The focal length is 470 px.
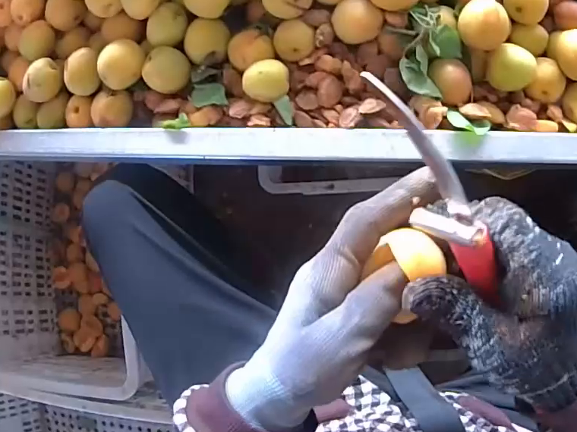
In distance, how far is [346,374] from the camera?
219mm

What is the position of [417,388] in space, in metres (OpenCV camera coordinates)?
(0.103, 0.149, 0.366)

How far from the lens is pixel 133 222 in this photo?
0.389 meters

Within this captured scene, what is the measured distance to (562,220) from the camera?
28.57 inches

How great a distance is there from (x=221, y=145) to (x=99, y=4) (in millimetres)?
194

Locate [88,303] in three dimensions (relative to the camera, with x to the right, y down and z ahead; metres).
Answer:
(-0.403, 0.182, 0.863)

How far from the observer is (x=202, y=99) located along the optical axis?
0.399 m

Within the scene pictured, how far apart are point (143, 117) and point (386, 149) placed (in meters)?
0.239

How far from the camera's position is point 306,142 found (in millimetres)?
368

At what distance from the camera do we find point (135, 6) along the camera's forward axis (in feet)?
1.240

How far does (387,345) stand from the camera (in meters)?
0.248

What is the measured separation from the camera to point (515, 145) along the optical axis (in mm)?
341

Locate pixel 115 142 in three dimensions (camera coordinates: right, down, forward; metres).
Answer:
(-0.159, -0.062, 0.400)

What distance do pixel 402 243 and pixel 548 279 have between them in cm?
7.2

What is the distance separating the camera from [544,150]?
336mm
